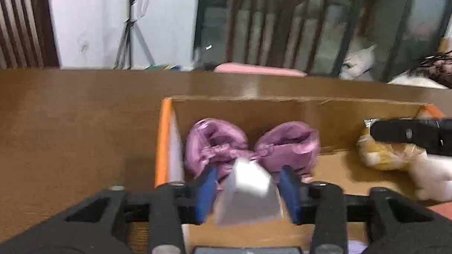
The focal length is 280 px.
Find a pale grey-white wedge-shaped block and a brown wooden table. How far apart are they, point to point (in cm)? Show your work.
Pale grey-white wedge-shaped block: at (248, 195), depth ≈ 13.5 cm
Brown wooden table: at (57, 138), depth ≈ 25.2 cm
Offset in the image plane ≈ 21.1 cm
Depth offset = 25.2 - 13.5 = 11.7 cm
Distance = √(offset in the image plane² + depth offset²) = √(21.1² + 11.7²) = 24.1 cm
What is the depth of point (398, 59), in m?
2.264
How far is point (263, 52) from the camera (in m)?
1.176
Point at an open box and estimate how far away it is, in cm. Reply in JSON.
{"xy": [289, 108], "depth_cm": 27.1}
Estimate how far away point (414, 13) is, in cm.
201.4
